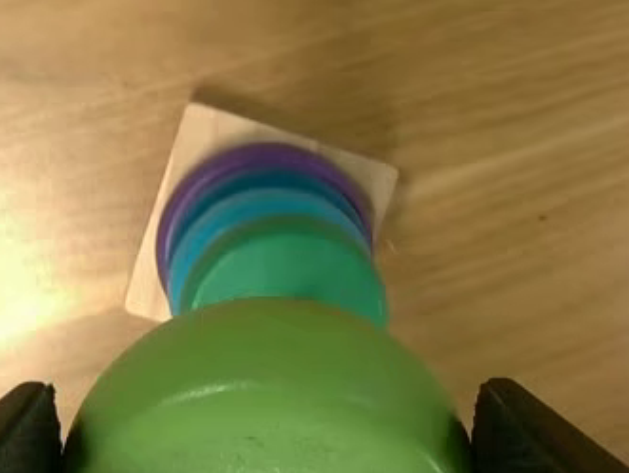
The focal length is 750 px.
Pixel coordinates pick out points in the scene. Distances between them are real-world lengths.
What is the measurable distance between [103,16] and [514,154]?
17.2 cm

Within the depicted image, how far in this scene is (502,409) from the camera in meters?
0.086

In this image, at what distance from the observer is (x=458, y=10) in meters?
0.287

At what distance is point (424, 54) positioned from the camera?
0.290 meters

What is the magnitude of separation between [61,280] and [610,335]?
234 millimetres

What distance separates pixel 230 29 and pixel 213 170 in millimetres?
59

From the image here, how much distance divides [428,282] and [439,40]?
0.325 ft

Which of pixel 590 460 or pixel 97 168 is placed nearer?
pixel 590 460

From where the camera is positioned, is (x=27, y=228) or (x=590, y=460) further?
(x=27, y=228)

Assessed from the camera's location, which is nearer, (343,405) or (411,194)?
(343,405)

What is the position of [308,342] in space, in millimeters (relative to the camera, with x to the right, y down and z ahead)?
(-1, 12, 86)

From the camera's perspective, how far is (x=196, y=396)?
8.2cm

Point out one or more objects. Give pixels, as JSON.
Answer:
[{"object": "light green ring", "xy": [259, 413]}, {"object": "dark green ring", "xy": [287, 263]}]

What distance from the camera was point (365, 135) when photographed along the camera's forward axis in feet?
0.969

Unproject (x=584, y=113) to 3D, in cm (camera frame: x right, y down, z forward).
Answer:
(10.9, -5.1, 30.7)

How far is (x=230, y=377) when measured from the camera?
8.2 centimetres

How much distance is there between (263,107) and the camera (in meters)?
0.285

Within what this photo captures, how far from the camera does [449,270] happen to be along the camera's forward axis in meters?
0.317
